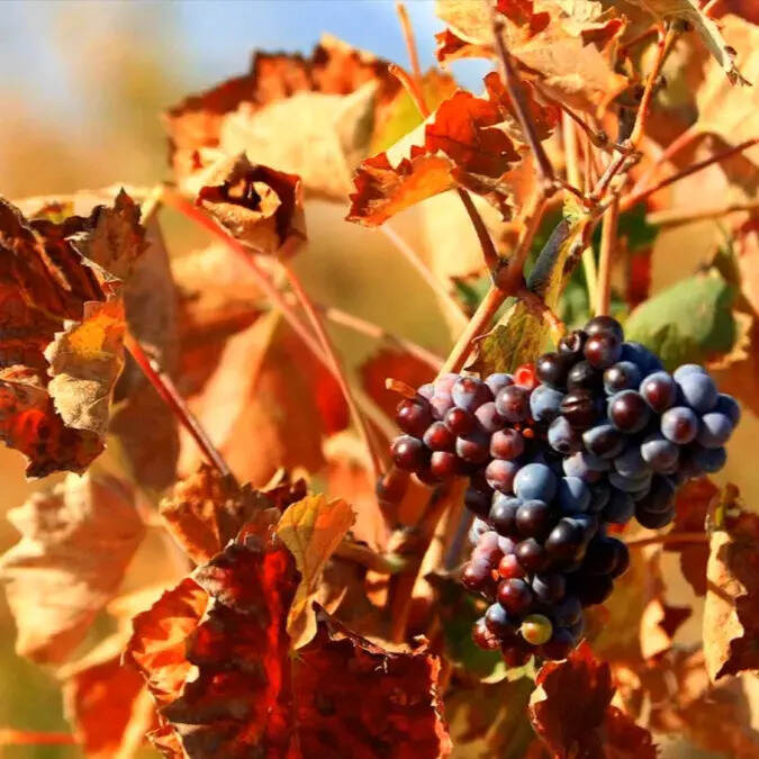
How much distance separates the camera from the dark purple grape at (535,518) (cm)? 56.0
Identify the one closer to the camera: the brown dried leaf at (312,554) or the curled dry leaf at (289,117). brown dried leaf
Is the thin twig at (336,368) farther from the camera than the grape cluster, or is it the other way around? thin twig
